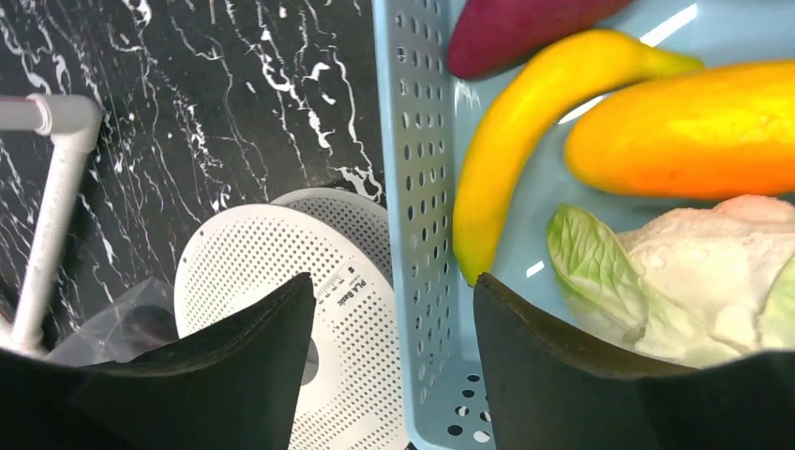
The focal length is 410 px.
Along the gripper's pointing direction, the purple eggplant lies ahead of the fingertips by 11 centimetres.
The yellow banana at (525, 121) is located 11 centimetres from the end effector's fingertips.
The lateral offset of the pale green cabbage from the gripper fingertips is 11 centimetres to the right.
